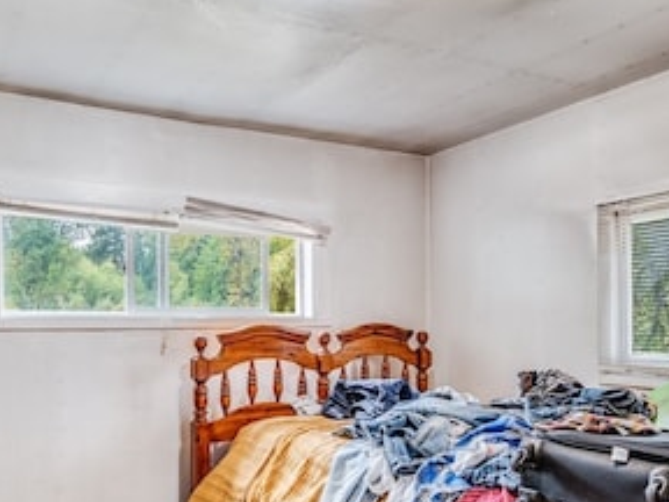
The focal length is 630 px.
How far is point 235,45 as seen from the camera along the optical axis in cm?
265

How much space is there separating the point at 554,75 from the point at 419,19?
953 millimetres

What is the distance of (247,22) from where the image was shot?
2.46 meters

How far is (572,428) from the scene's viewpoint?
1.90 m

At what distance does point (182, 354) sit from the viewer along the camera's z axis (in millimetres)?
3362

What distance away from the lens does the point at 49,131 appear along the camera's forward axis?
307 centimetres

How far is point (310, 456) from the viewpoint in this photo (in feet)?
8.48

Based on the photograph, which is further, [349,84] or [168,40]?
[349,84]

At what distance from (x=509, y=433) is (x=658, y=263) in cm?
149

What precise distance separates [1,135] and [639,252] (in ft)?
10.2

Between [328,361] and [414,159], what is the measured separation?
5.03ft

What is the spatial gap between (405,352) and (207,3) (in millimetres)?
2518

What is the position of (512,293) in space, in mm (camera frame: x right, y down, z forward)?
(984, 267, 3842)

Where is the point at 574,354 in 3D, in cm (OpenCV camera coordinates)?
(121, 55, 348)

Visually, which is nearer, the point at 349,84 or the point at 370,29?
the point at 370,29

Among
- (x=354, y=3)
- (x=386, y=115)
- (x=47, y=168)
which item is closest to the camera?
(x=354, y=3)

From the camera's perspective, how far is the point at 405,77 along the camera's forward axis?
10.2 feet

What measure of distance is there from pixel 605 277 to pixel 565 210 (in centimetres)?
43

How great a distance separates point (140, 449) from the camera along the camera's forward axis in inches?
125

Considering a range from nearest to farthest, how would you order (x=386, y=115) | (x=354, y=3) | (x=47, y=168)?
(x=354, y=3) → (x=47, y=168) → (x=386, y=115)

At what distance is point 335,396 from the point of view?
3.36 meters

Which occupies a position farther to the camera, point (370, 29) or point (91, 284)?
point (91, 284)

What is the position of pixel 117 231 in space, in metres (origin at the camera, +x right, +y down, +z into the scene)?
(-1.18, -0.10, 3.30)
